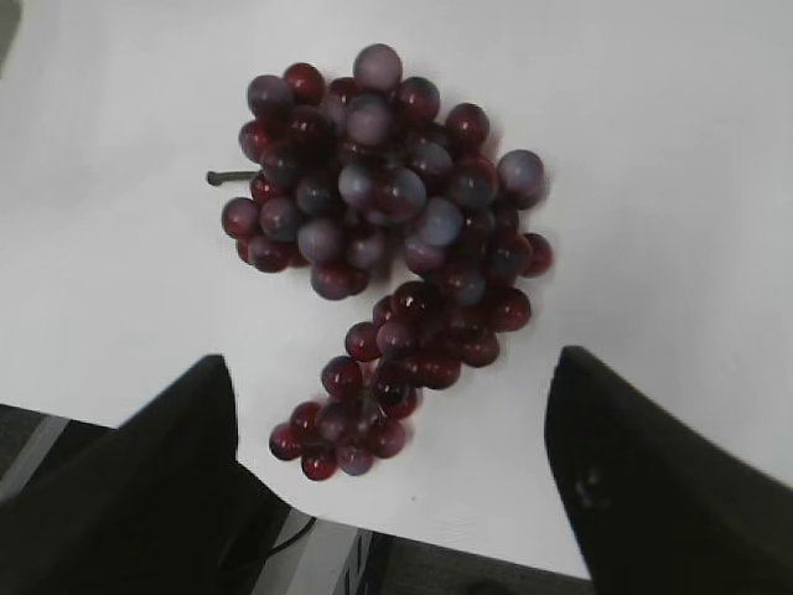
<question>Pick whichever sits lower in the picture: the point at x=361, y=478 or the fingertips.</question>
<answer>the point at x=361, y=478</answer>
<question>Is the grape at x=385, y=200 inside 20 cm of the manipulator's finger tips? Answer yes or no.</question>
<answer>yes</answer>
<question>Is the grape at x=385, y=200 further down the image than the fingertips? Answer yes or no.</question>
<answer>no</answer>
